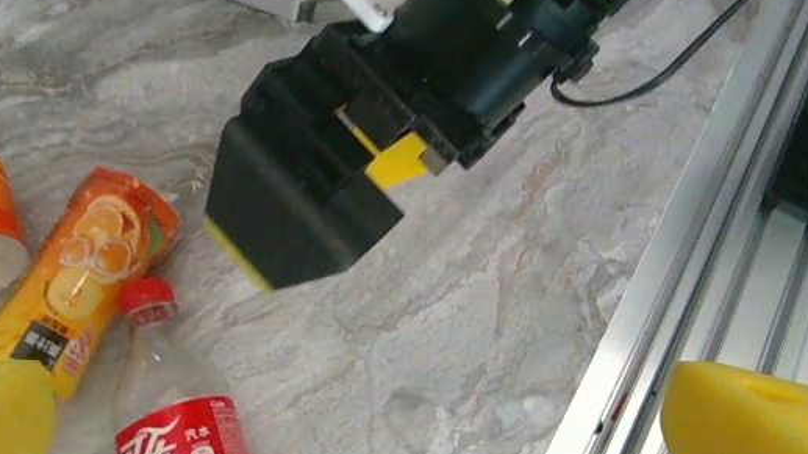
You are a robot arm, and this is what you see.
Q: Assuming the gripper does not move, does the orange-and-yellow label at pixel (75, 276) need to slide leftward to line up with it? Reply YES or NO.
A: NO
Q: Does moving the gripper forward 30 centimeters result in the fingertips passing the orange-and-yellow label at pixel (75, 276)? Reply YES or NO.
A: YES
